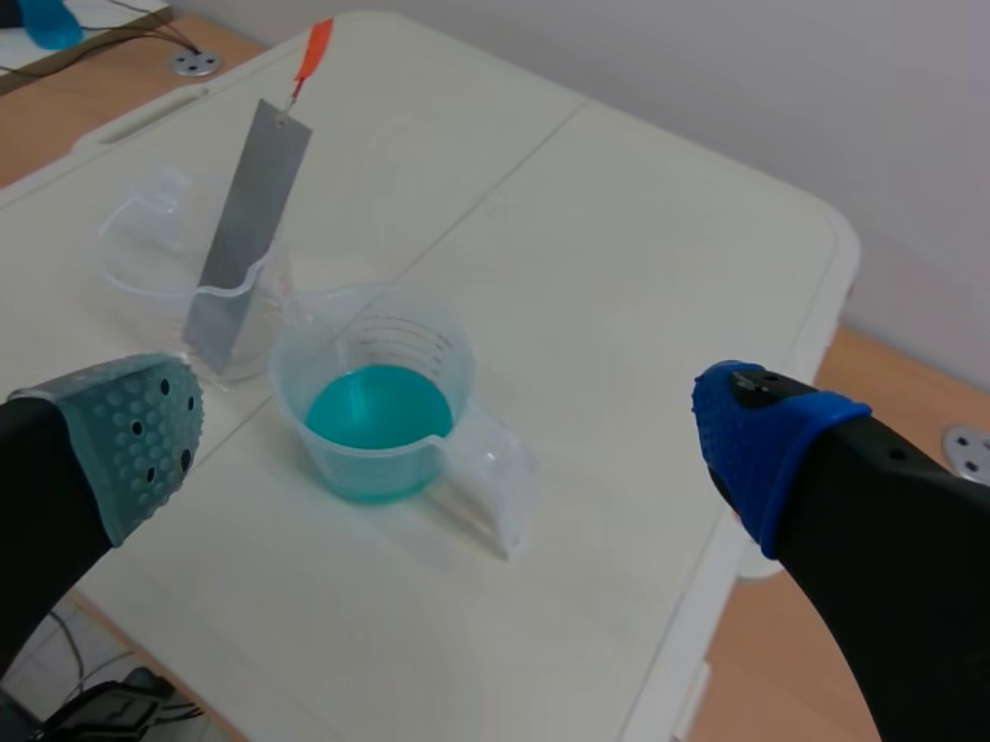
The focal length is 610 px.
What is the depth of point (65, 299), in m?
0.39
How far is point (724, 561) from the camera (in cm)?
33.9
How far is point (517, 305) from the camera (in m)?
0.43
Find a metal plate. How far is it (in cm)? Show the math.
Pixel: (191, 65)
Endpoints: (169, 63), (221, 63)
Span in the image = 221 − 169 = 52 px
Actual span ≈ 7.6 cm
Depth = focal length × actual span / span in the image = 610 × 7.6 / 52 = 89.2 cm
